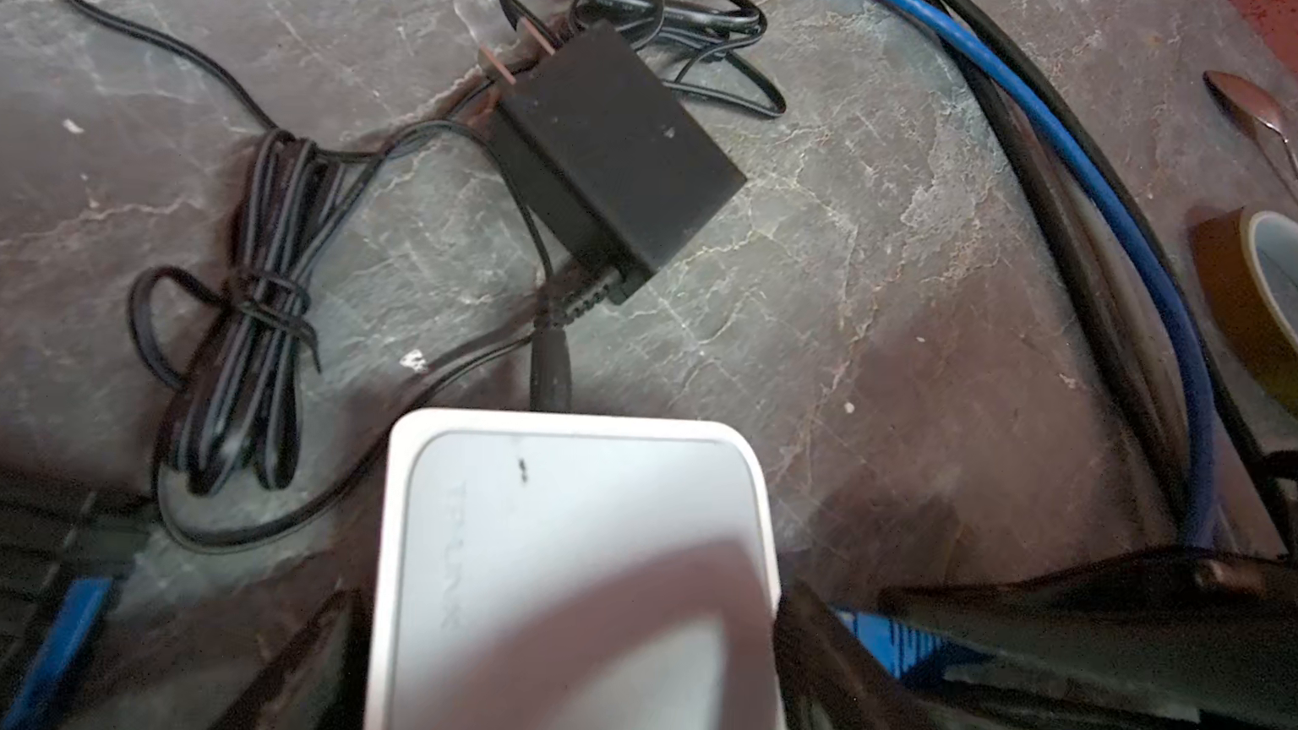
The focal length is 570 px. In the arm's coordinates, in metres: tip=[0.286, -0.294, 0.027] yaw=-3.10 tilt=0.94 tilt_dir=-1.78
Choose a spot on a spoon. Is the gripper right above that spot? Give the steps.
Spoon: pixel (1245, 94)
Where the gripper would land: (566, 623)
Offset right in the picture ~ 0.391 m
Offset up in the picture ~ 0.223 m
Picture right, in the arm's axes = (cos(yaw), sin(yaw)) = (cos(-3.10), sin(-3.10)) = (-0.999, -0.042)
Picture up, in the arm's axes = (-sin(yaw), cos(yaw)) = (0.042, -0.999)
Move = offset right * picture right + offset up * picture up = 0.391 * (-0.999, -0.042) + 0.223 * (0.042, -0.999) = (-0.381, -0.239) m
New position = tip + move = (0.286, -0.294) + (-0.381, -0.239) = (-0.095, -0.533) m
Distance to move = sqrt((-0.381)**2 + (-0.239)**2) = 0.450 m
Lined up (within 0.02 m)? 0.450 >= 0.02, so no
